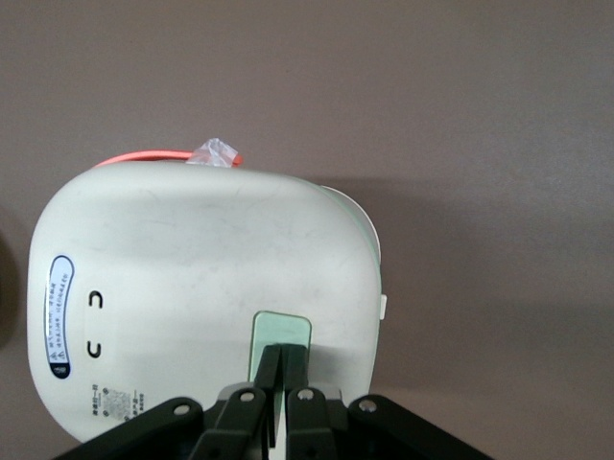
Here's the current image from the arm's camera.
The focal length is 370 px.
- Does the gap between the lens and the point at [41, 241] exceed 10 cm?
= Yes
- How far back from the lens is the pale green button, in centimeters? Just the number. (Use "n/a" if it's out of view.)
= 15.8
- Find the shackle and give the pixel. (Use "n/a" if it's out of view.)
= n/a
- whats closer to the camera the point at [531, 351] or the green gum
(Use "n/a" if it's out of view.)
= n/a
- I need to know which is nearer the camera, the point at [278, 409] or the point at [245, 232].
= point at [278, 409]
